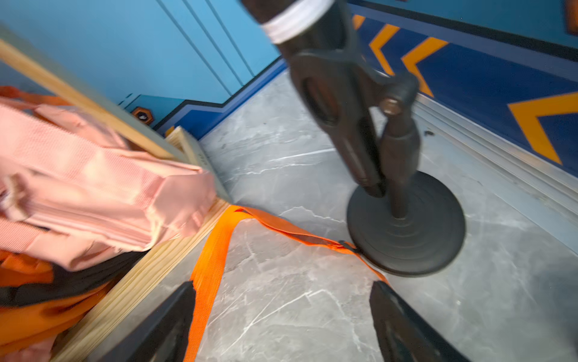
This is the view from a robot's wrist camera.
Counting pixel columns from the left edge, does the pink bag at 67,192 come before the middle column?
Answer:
yes
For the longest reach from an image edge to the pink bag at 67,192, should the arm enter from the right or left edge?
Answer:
right
